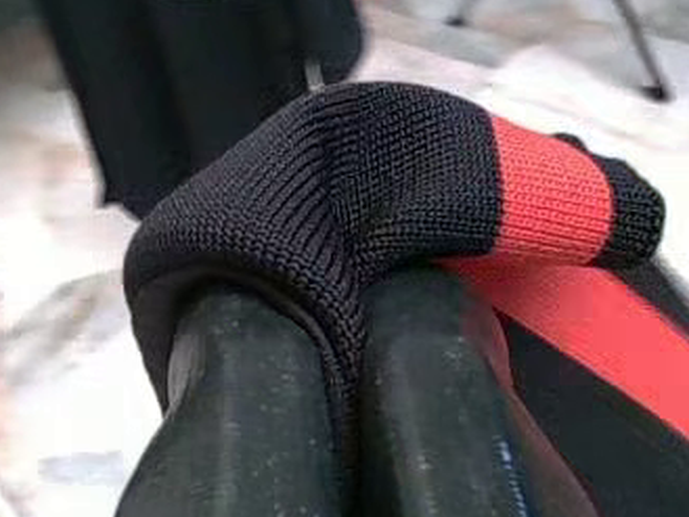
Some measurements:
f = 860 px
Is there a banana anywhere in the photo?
No, there isn't one.
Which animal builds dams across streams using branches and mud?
Beavers build dams across streams using branches and mud.
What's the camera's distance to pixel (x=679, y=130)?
1.217 meters.
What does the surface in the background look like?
It is a pale, whitish surface with blurry grey and brownish patches.
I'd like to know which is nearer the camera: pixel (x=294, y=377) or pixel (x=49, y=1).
Pixel (x=294, y=377).
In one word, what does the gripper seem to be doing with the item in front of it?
Grasping
